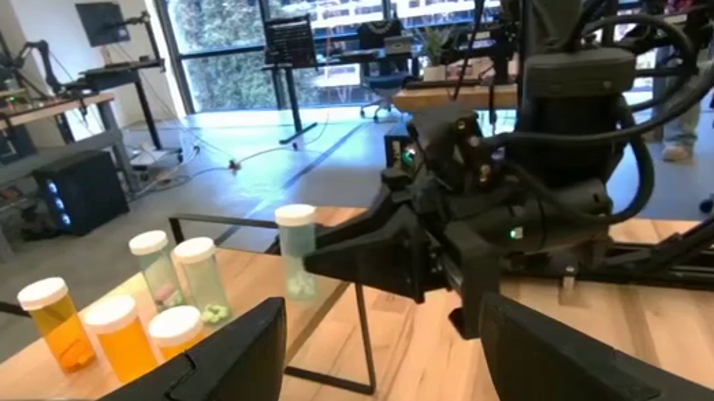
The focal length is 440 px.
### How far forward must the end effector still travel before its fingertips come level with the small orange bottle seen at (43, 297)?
149 millimetres

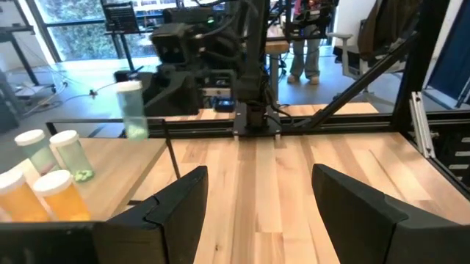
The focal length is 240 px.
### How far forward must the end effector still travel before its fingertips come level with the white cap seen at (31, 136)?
167 millimetres

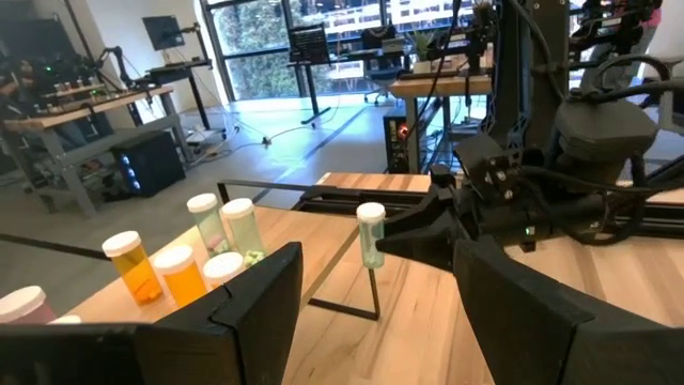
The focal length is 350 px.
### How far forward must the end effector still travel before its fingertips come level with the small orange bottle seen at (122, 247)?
151 millimetres

